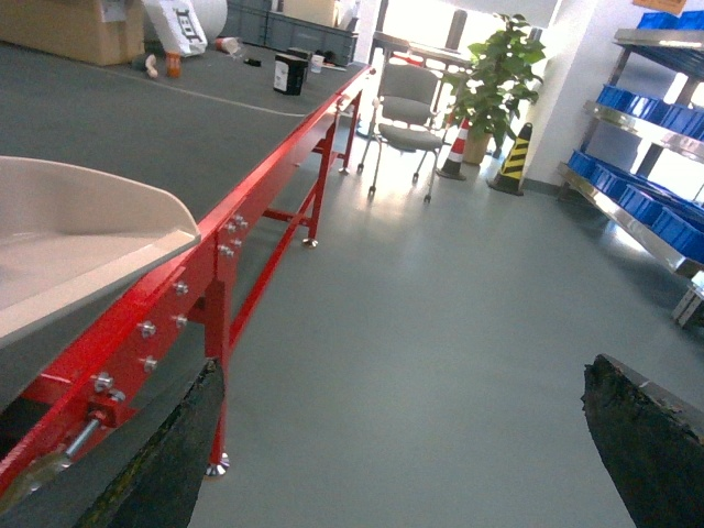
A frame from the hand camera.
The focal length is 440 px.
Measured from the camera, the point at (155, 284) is 0.531 m away.
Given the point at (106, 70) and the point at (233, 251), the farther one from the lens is the point at (106, 70).
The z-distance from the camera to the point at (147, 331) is 0.493 m.
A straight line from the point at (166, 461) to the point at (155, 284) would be 0.504 m long.
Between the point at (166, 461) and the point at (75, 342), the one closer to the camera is the point at (166, 461).
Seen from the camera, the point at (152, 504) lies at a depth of 0.072 m.
